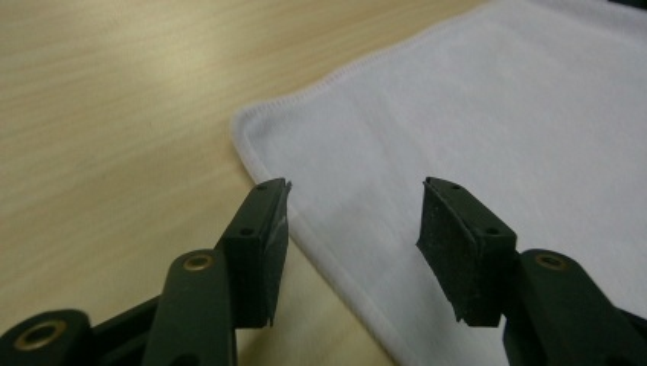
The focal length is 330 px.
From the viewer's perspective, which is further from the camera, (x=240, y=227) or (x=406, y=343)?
(x=406, y=343)

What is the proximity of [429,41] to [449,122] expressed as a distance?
0.069 metres

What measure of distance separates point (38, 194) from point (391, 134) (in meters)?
0.147

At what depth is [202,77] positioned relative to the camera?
6.51 inches

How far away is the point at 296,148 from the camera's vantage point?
0.150 metres

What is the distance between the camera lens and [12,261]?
109mm

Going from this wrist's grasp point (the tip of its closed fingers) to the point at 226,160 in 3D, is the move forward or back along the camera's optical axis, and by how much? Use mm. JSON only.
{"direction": "forward", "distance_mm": 28}

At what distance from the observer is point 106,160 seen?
5.23 inches

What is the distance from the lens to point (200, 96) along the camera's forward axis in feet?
0.519

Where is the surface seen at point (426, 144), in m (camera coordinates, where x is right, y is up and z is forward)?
(0.050, 0.019, 0.162)

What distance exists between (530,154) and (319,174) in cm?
11.2

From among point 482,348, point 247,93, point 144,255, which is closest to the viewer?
point 482,348

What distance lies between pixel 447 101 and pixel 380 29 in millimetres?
69

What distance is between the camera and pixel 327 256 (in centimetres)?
12.5

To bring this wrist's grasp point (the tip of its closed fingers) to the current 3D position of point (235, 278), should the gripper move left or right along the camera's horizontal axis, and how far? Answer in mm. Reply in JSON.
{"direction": "left", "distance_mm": 29}

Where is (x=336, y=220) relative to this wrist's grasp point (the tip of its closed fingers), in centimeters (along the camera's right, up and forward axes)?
(-0.4, -0.8, 2.1)

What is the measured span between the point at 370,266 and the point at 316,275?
2.1cm

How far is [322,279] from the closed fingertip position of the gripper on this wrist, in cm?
3.0

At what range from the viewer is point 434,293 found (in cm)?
10.6

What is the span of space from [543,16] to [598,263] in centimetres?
20.7

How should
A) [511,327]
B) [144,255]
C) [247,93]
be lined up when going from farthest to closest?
[247,93] > [144,255] > [511,327]

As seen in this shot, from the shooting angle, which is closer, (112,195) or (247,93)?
(112,195)

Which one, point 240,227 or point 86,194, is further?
point 86,194

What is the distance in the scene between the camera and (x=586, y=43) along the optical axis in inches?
9.43

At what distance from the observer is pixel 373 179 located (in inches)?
5.80

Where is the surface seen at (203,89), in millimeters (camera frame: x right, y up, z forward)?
(-59, 46, 161)

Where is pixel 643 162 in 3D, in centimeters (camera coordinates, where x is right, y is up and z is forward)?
(17.2, 1.1, 17.7)
